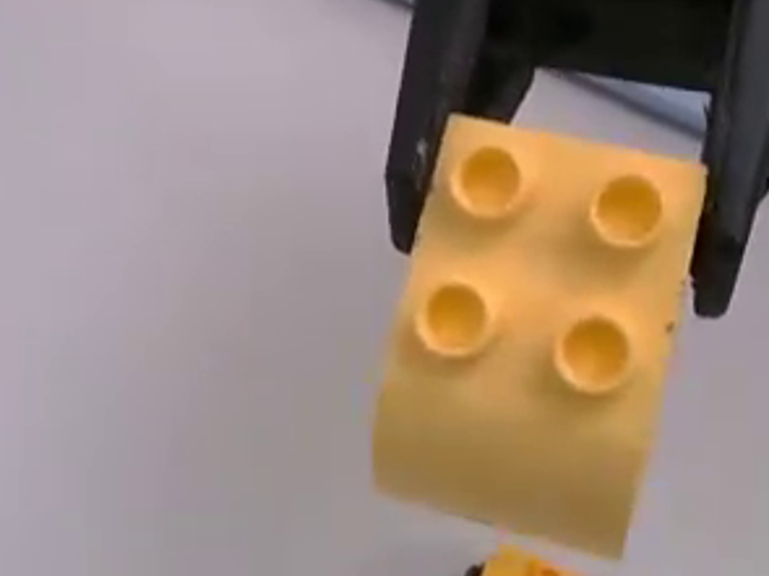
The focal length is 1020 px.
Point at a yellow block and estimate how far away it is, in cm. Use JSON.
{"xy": [543, 332], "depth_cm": 11.3}
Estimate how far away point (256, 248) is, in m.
0.391
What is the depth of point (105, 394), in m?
0.328
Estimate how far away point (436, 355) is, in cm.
11.2
